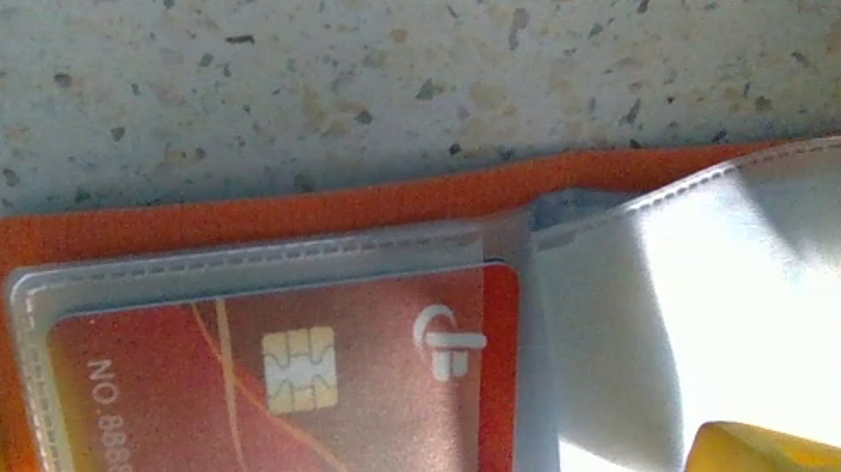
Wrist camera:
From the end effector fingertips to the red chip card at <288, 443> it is 1.5 cm.
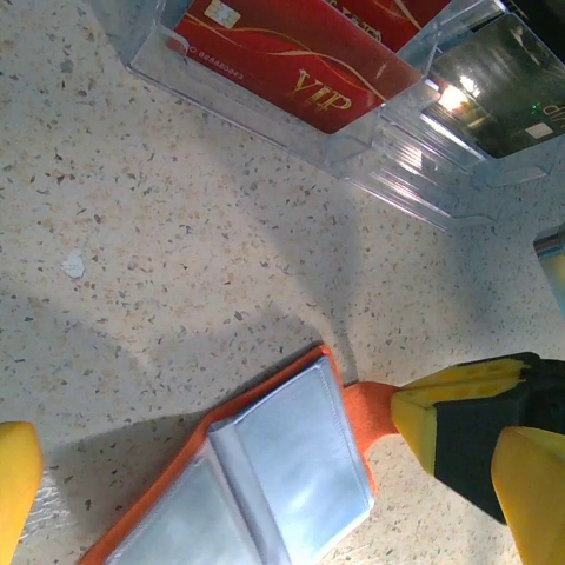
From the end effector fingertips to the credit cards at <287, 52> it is 14.4 cm.
